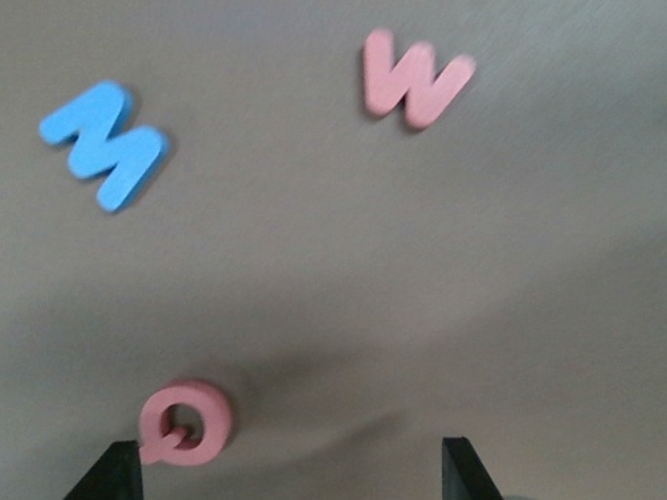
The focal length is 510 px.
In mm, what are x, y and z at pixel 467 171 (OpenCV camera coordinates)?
(46, -27, 177)

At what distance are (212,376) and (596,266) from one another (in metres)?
0.144

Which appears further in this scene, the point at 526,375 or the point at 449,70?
the point at 526,375

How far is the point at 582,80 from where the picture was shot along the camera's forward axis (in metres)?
0.171

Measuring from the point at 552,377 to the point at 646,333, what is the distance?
3.6 centimetres

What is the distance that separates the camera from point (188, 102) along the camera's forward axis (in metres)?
0.178

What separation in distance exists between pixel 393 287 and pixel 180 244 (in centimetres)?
7.8

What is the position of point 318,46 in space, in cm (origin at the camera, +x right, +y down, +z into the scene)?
(-0.5, -6.8, 17.4)

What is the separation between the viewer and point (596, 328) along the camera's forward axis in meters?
0.183

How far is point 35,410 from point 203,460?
71 mm

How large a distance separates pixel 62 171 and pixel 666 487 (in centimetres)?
25.1

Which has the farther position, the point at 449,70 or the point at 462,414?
the point at 462,414

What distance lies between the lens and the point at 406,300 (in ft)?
0.600

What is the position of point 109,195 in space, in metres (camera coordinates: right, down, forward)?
(-0.077, -0.019, 0.175)

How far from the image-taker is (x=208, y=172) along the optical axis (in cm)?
18.0

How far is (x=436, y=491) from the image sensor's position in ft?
0.630

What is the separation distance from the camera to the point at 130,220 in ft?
0.602

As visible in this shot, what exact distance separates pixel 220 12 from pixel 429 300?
0.123 m

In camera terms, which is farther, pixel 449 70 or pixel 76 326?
pixel 76 326

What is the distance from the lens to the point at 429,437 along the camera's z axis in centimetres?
18.9

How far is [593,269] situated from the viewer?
180 mm
